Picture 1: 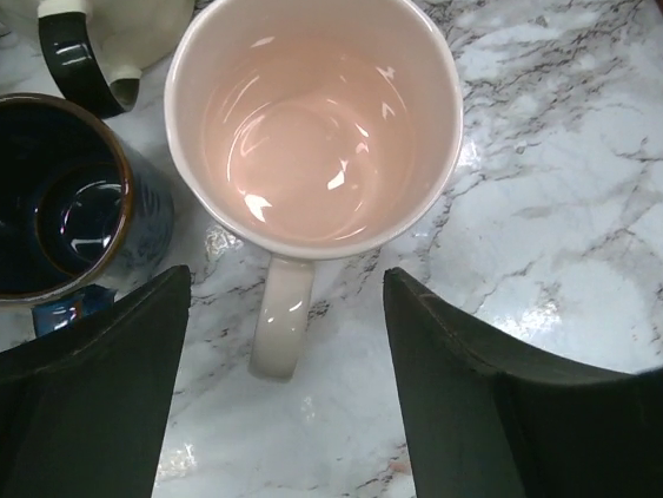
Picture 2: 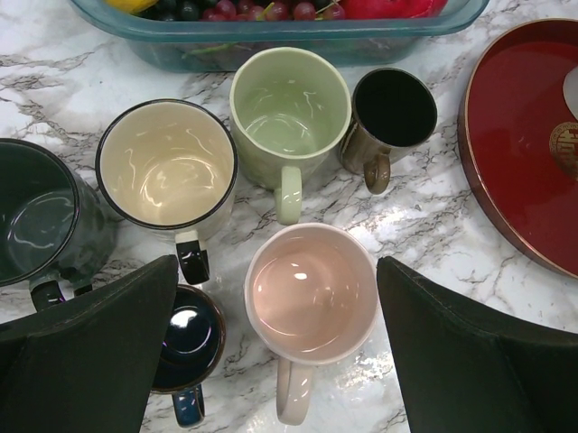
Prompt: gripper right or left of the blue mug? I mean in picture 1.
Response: right

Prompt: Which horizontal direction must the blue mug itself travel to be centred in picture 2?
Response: right

